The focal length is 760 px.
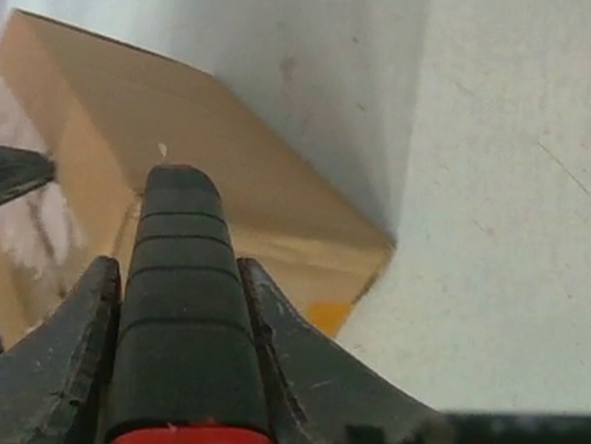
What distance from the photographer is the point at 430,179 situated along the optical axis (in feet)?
0.95

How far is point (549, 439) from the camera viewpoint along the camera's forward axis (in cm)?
3.7

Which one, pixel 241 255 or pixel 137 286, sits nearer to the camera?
pixel 137 286

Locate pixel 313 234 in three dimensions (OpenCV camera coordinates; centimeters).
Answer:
(0.5, 0.4, 27.0)

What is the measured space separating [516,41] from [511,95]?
0.061ft

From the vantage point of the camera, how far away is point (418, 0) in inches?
11.88

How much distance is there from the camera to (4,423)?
2.82 inches

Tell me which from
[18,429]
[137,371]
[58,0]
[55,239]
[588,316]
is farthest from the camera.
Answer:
[58,0]

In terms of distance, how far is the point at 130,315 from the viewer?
4.19 inches

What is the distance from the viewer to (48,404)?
0.258 feet

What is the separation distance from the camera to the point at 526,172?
0.26 meters

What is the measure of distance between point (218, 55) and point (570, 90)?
213 millimetres

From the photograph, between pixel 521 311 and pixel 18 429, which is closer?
pixel 18 429

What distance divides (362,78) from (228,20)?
11.7cm

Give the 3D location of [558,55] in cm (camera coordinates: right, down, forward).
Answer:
(8.3, -5.4, 25.4)

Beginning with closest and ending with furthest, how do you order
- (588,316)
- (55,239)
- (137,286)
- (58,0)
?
(137,286) < (588,316) < (55,239) < (58,0)

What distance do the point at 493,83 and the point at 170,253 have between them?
183 millimetres

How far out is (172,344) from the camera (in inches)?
3.76

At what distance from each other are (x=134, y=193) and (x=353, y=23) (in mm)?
147

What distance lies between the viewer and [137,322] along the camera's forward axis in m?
0.10

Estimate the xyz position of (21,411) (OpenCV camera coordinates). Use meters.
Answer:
(-0.029, 0.020, 0.076)

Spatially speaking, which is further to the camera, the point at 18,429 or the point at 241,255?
the point at 241,255

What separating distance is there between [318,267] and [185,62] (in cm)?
20.9
